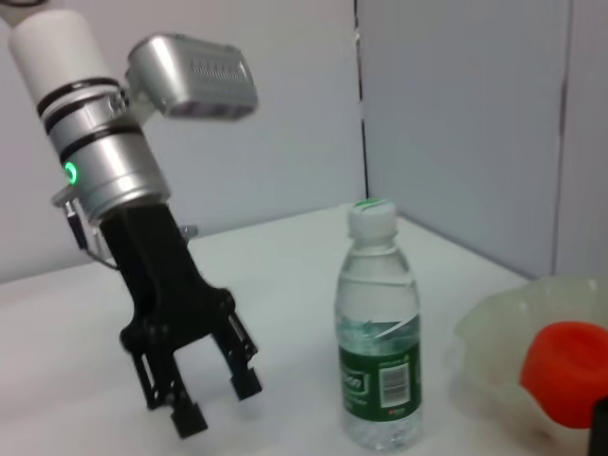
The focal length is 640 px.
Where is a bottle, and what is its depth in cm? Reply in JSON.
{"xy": [376, 309], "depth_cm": 42.3}
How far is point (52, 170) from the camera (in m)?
0.811
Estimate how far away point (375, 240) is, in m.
0.414
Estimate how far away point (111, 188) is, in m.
0.409
